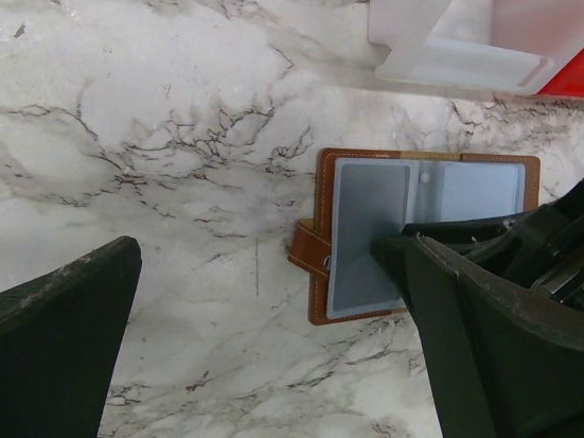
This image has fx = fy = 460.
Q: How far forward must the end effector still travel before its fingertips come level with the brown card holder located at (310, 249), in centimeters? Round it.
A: 6
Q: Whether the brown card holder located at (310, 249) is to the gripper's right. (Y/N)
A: Y.
